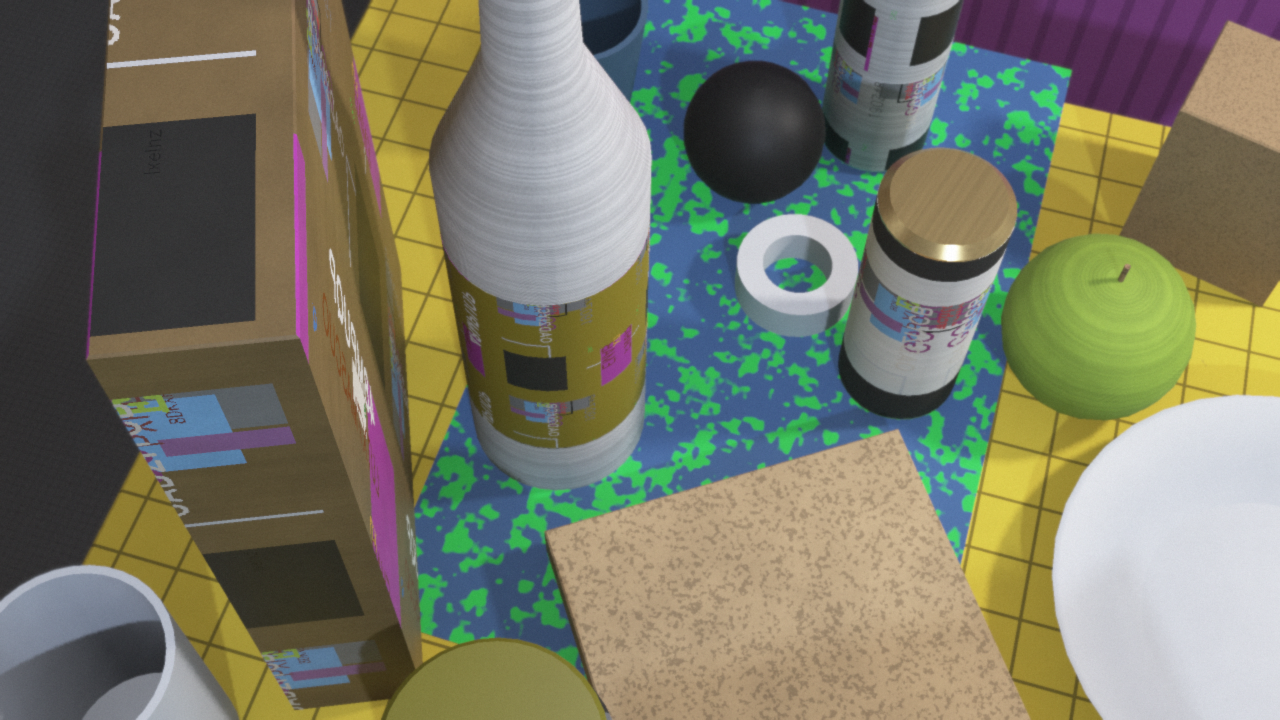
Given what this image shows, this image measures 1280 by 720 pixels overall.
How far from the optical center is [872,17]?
26.31 inches

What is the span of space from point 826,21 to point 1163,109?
509mm

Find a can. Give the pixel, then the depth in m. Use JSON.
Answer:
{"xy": [924, 280], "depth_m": 0.591}

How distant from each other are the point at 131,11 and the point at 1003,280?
43.3 centimetres

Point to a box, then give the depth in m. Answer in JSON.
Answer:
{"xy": [262, 327], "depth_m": 0.384}

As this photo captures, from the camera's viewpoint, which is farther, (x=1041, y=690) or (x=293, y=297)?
(x=1041, y=690)

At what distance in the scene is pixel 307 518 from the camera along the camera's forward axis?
0.471m

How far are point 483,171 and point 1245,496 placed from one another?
14.71 inches

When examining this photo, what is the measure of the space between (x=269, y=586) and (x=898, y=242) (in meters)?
0.259

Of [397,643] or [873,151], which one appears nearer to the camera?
[397,643]

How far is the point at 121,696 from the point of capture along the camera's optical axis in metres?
0.620

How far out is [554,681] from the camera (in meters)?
0.517

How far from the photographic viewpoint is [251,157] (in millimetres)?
410

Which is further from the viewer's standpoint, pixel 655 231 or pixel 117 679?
pixel 655 231

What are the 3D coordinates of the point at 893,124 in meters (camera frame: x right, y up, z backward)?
(0.118, 0.110, -0.723)

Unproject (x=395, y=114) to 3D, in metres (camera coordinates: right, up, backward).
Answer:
(-0.122, 0.123, -0.775)

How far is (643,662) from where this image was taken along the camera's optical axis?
0.611 m

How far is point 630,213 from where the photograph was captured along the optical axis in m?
0.522

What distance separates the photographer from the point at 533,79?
1.548 ft
